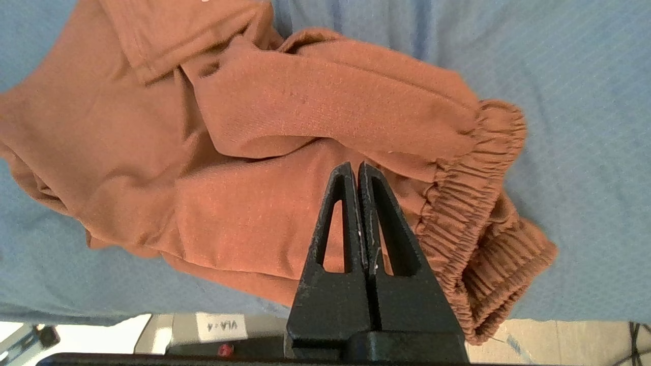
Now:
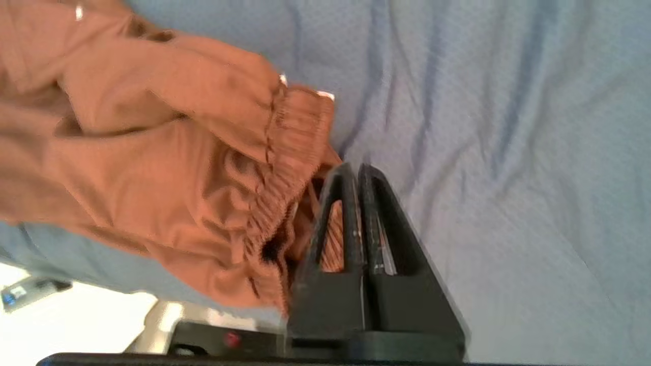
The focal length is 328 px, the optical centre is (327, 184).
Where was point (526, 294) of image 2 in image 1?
hidden
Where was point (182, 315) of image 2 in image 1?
[171, 338]
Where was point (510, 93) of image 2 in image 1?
[414, 43]
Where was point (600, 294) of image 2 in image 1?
[529, 211]
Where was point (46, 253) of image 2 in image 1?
[4, 290]
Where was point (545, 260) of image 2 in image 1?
hidden
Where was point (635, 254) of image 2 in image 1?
[549, 167]
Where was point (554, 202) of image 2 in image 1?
hidden
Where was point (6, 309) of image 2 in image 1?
out of view
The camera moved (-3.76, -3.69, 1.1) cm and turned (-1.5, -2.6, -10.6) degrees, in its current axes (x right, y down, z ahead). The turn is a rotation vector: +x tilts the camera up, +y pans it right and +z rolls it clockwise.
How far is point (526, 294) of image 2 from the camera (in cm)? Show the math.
Same point in image 1: hidden, so can't triangulate
Depth: about 25.0 cm
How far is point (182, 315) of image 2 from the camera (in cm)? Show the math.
Same point in image 1: (171, 338)
Lens distortion: small
With the camera's turn undone = (171, 338) rotated by (1.5, 2.6, 10.6) degrees = (166, 296)
Parallax in y = 296 - 315 = -19 px
Pixels from centre = 296 - 184 = 112 px
Depth = (focal length * move down - pixels from centre * move ahead) / parallax = (328 * (-3.69) - 112 * 1.1) / (-19) = (-1210.32 - 123.2) / (-19) = -1333.52 / (-19) = 70.2 cm
